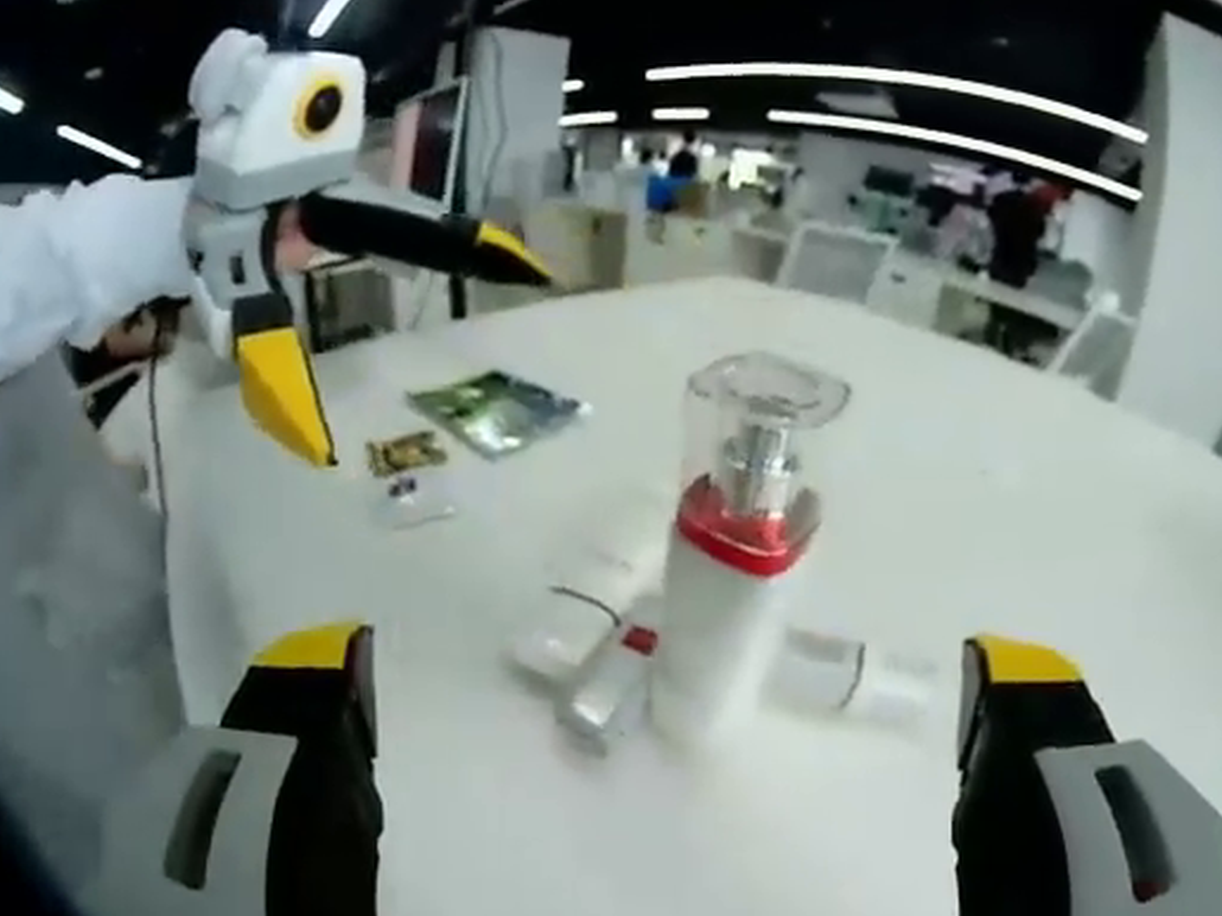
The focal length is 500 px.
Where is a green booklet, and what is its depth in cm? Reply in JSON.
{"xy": [492, 409], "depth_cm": 45.6}
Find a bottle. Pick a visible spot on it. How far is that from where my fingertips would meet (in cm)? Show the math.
Where the fingertips would meet: pixel (709, 611), depth ≈ 12.8 cm
Bottle: pixel (750, 509), depth ≈ 13.5 cm
Ahead = object depth − fingertip depth = 13.5 − 12.8 = 0.7 cm
Right of the fingertips ≈ 1.2 cm
Down from the fingertips ≈ -2.7 cm
Straight-line distance = √(ahead² + right² + down²) = √(0.7² + 1.2² + (-2.7)²) = 3.0 cm
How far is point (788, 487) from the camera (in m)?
0.13
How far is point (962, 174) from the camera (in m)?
3.71
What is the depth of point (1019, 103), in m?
3.12
